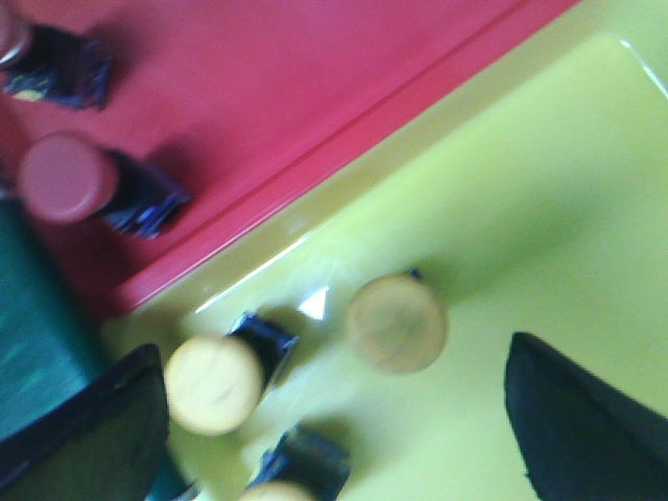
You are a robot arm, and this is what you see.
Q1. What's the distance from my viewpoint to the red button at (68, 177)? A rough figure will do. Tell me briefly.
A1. Depth: 21 cm.

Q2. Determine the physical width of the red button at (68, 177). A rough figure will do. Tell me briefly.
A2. About 4 cm across.

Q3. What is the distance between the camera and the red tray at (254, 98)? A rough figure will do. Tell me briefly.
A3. Depth: 28 cm.

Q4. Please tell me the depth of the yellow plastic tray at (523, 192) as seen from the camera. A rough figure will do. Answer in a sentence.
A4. I'd say 26 cm.

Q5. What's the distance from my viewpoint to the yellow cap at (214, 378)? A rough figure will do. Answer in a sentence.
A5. The yellow cap at (214, 378) sits about 20 cm away.

